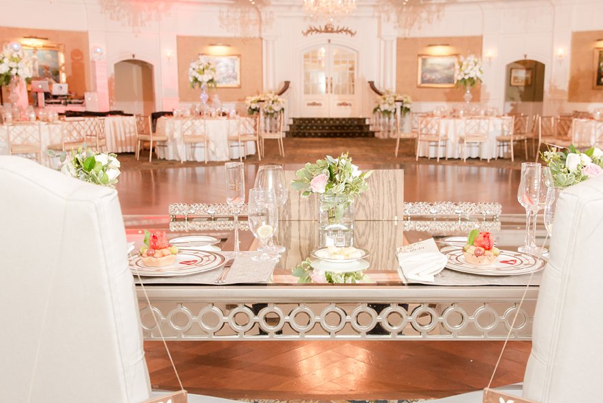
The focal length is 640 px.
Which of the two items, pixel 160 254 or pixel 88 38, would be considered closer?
pixel 160 254

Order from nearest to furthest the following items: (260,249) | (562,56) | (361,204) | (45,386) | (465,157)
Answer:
(45,386), (260,249), (361,204), (465,157), (562,56)

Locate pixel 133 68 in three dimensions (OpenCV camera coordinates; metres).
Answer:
(-4.74, -3.76, 18.60)

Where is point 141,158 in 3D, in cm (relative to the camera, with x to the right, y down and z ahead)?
(-298, -80, 1220)

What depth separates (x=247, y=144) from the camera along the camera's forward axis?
12917mm

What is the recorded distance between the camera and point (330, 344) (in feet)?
11.5

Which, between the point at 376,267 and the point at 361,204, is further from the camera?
the point at 361,204

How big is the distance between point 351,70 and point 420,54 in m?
1.83

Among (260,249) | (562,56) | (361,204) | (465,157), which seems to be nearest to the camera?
(260,249)

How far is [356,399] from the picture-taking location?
287 cm

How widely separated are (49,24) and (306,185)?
48.3 feet

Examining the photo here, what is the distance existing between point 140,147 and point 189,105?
13.7 feet

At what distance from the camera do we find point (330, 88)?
676 inches

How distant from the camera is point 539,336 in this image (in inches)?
48.6

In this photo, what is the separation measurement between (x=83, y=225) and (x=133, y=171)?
370 inches

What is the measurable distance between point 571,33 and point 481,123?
4.97 metres

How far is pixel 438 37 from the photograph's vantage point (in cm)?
1636

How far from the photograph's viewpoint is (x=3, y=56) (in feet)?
34.3

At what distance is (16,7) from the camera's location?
14.6 m

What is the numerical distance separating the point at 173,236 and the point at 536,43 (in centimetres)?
1486

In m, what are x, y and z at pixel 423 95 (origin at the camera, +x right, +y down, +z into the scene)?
(3.19, -2.74, 16.71)

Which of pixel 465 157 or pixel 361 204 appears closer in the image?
pixel 361 204

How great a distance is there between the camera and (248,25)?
16773 millimetres
